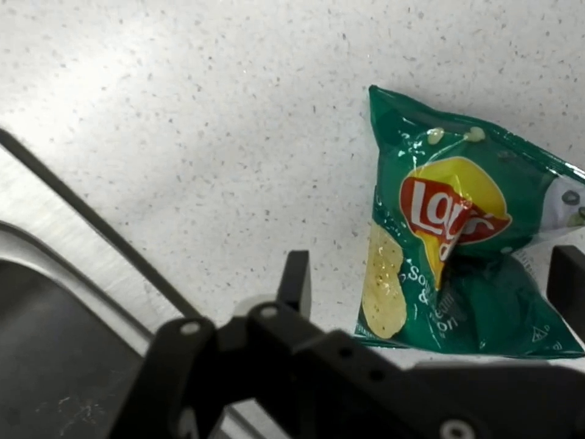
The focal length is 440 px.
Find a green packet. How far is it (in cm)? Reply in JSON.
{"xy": [478, 194], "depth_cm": 18.7}
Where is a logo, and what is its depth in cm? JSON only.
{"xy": [451, 199], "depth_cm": 19.4}
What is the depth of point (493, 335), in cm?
22.0
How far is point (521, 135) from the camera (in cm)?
25.7
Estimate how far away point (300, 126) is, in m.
0.244
